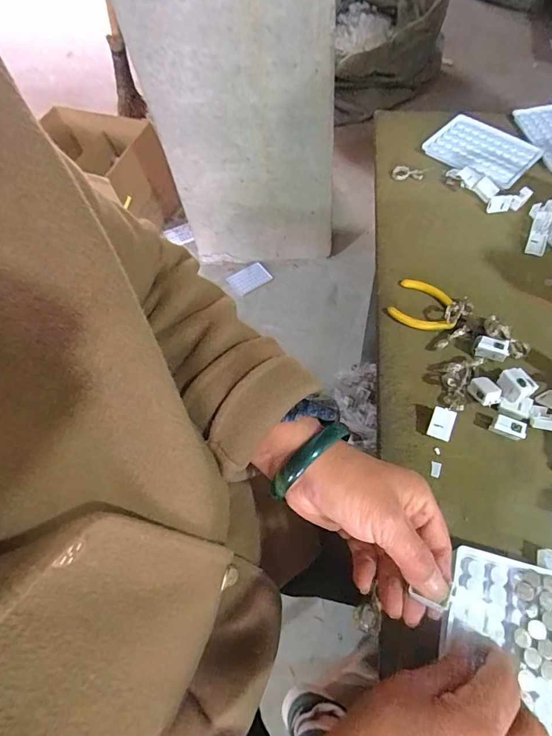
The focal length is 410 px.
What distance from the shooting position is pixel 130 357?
0.203m

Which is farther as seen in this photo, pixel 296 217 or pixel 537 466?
pixel 296 217

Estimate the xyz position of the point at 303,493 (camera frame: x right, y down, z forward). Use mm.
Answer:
(19, 82, 265)

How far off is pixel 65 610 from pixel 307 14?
0.970 meters

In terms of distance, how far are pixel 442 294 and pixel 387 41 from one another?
63.72 inches

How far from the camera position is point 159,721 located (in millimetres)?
196

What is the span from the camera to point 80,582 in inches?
7.18

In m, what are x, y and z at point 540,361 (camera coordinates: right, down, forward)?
(0.261, -0.005, 0.390)

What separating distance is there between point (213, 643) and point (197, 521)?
0.166 m

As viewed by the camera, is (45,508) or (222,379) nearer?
(45,508)

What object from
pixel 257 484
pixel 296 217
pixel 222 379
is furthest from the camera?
pixel 296 217

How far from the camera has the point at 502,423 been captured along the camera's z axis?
0.345 metres

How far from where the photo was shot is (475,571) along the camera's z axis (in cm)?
28.3

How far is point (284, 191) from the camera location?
1.146 metres

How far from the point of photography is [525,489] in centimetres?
33.7

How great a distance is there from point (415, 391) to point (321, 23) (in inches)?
30.39

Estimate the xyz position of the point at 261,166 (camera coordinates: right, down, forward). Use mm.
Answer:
(-32, -512, 1087)

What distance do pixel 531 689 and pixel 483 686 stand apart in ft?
0.248

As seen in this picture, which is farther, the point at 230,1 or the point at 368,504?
the point at 230,1

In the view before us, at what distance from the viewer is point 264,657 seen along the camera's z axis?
1.121ft

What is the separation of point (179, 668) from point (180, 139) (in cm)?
110.1

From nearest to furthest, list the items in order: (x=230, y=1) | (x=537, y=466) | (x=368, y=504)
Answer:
(x=368, y=504) < (x=537, y=466) < (x=230, y=1)

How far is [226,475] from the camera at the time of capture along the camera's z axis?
286 mm
